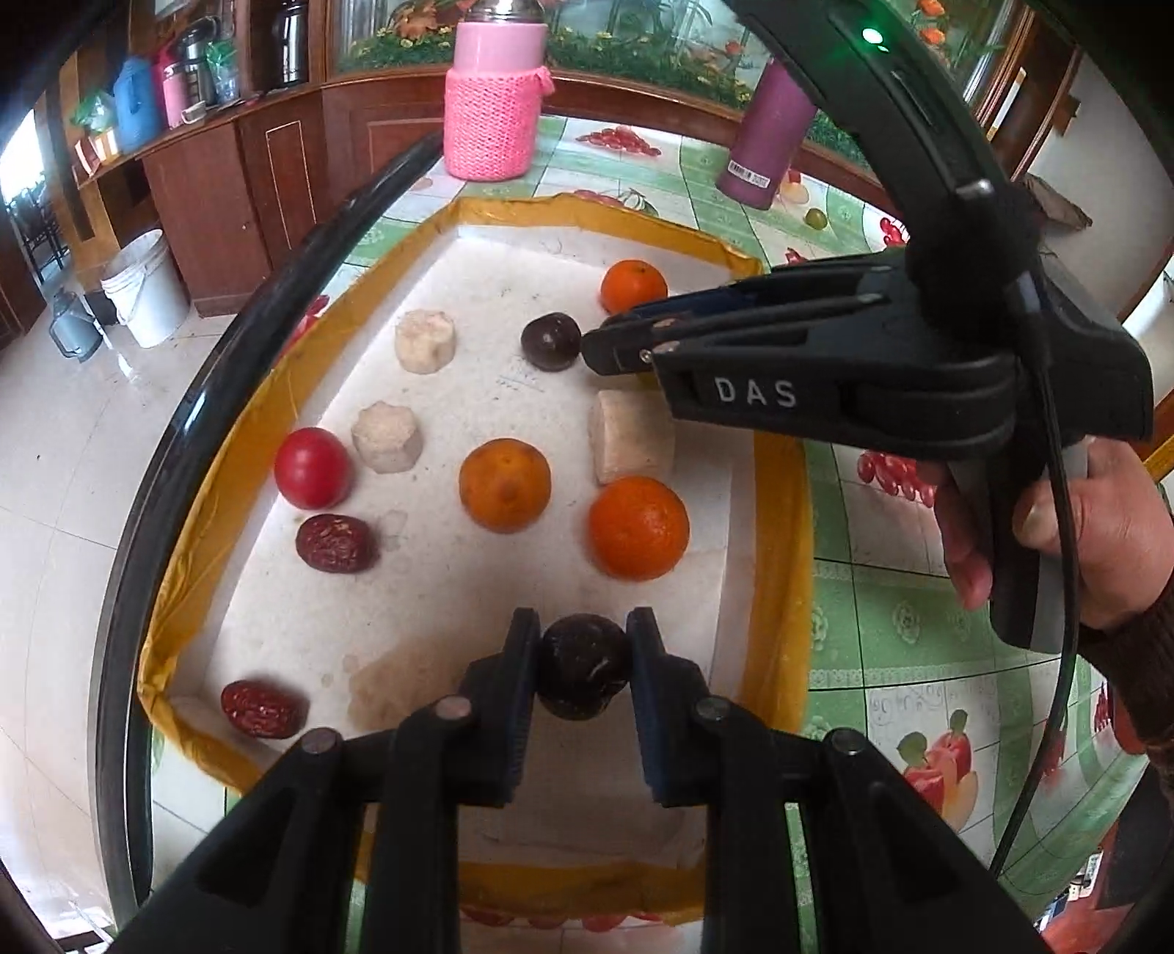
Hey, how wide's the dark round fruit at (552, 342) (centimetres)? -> 2.8 cm
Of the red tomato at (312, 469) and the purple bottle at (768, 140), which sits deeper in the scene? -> the purple bottle
